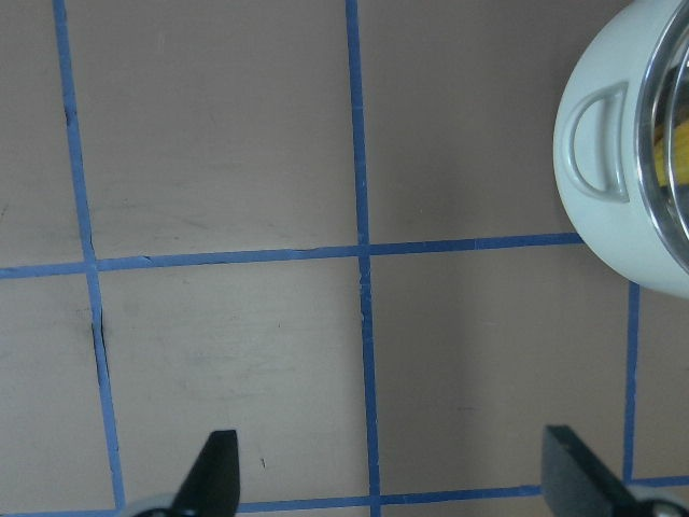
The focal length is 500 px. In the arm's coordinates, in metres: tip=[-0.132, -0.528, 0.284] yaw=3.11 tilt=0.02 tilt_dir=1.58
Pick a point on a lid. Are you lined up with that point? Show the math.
Lid: at (663, 99)
Where the gripper would land: (361, 285)
Gap right in the image ≈ 0.176 m
Gap up in the image ≈ 0.133 m
Image right, in the arm's axes = (cos(yaw), sin(yaw)) = (cos(3.11), sin(3.11)) = (-1.000, 0.032)
Image up, in the arm's axes = (-sin(yaw), cos(yaw)) = (-0.032, -1.000)
Move = gap right × image right + gap up × image up = 0.176 × (-1.000, 0.032) + 0.133 × (-0.032, -1.000) = (-0.180, -0.127) m
Goal = tip + move = (-0.132, -0.528) + (-0.180, -0.127) = (-0.312, -0.655) m
Distance to move = √((-0.180)² + (-0.127)²) = 0.220 m
Lined up (within 0.02 m)? 0.220 ≥ 0.02, so no
